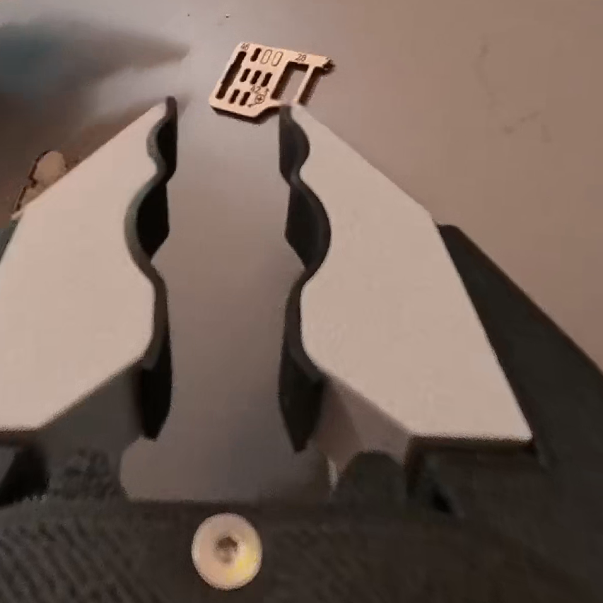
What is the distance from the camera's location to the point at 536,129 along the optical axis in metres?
0.161

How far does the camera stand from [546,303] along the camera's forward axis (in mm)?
151

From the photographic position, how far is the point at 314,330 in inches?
3.12

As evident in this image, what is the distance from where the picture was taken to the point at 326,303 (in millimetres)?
82

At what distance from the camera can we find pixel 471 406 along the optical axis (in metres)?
0.074

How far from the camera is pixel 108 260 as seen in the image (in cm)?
8.4

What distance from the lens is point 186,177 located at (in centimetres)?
19.1

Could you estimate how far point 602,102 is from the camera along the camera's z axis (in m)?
0.157

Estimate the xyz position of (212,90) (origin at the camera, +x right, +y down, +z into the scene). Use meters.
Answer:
(-0.033, -0.077, 0.197)

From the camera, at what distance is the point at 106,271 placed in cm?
8.2

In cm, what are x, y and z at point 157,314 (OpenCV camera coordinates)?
(-2.0, 0.1, 7.8)

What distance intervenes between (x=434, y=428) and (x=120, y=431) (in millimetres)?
38

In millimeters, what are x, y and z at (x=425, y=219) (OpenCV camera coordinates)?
(20, -14, 97)
